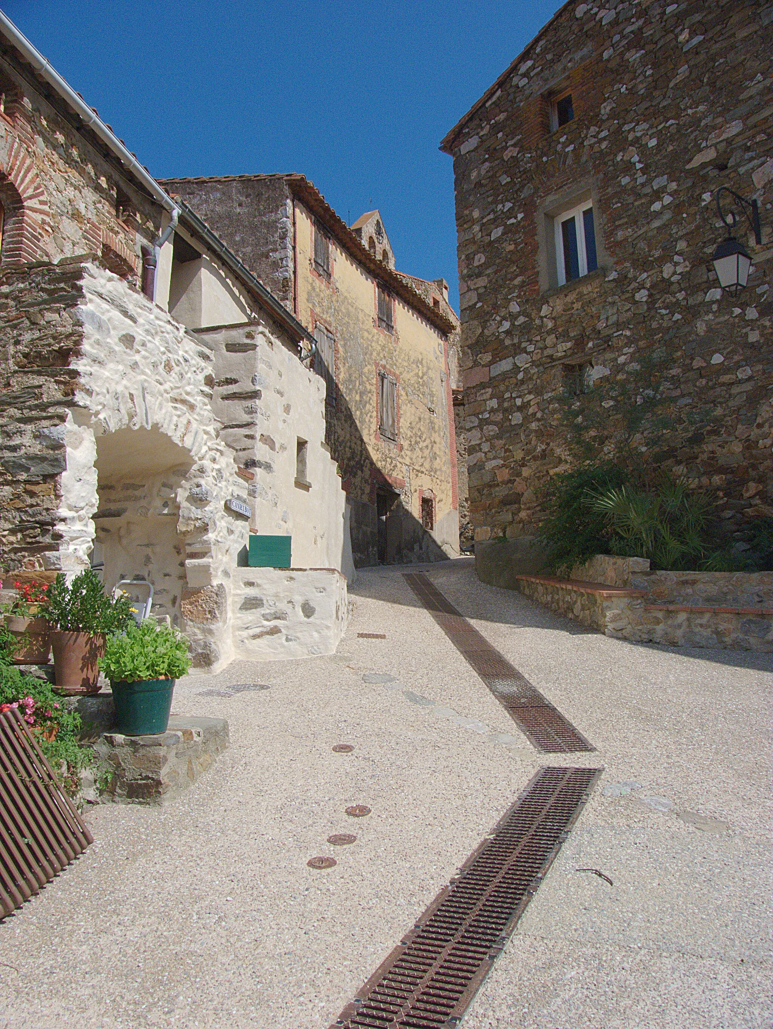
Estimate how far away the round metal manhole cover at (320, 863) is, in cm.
288.7
